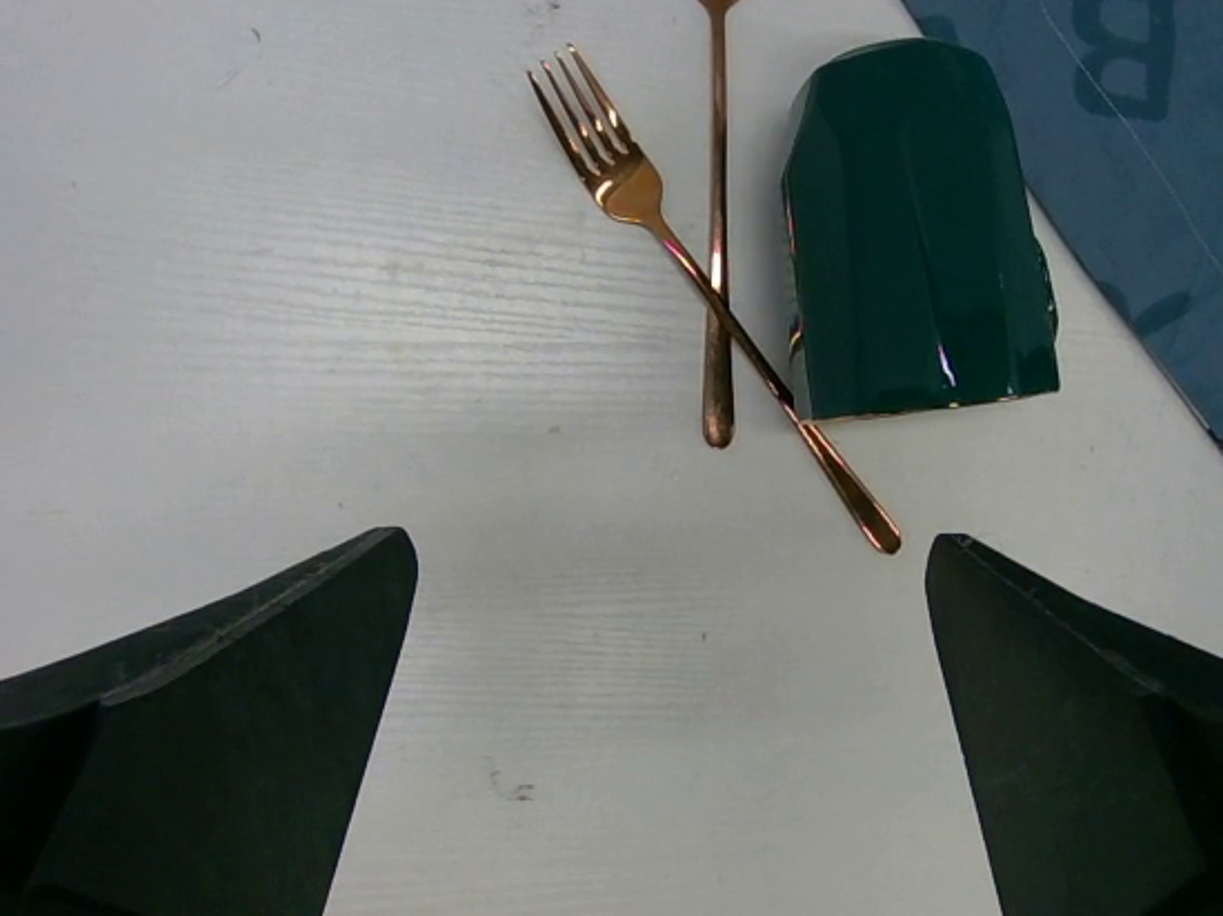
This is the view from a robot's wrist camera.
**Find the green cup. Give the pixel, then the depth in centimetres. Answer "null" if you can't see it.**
(912, 225), 24.9 cm

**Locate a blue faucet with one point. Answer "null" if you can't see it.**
null

